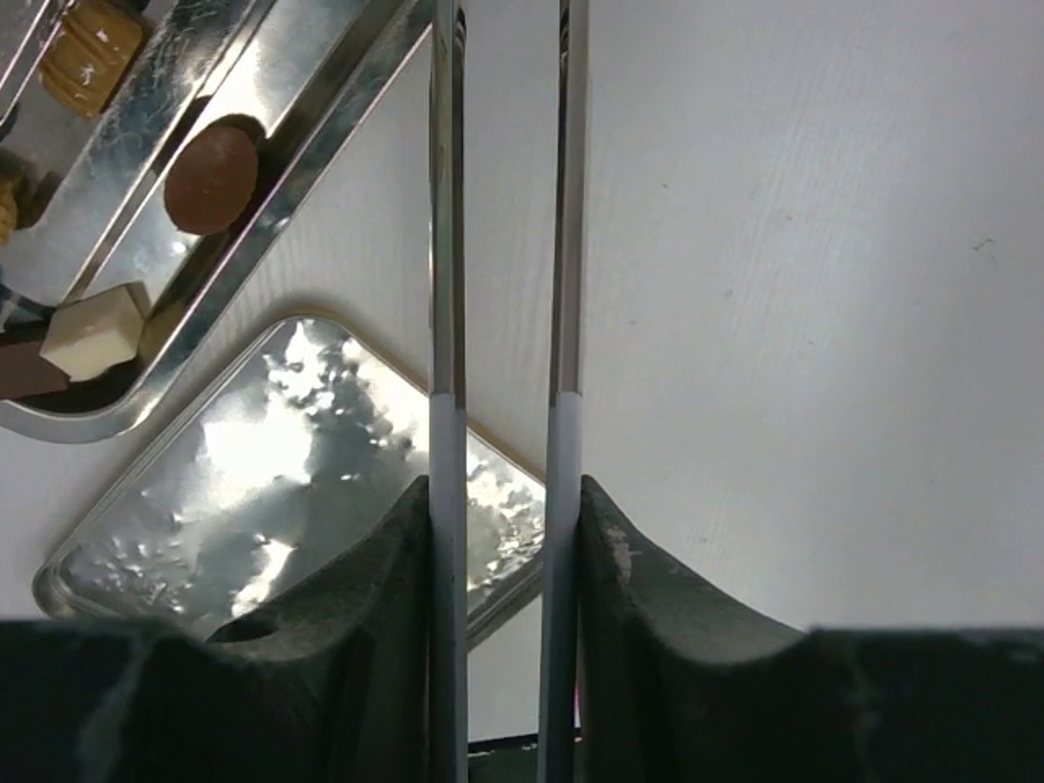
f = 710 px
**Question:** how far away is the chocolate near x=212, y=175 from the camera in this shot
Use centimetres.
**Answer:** Somewhere near 22.1 centimetres.

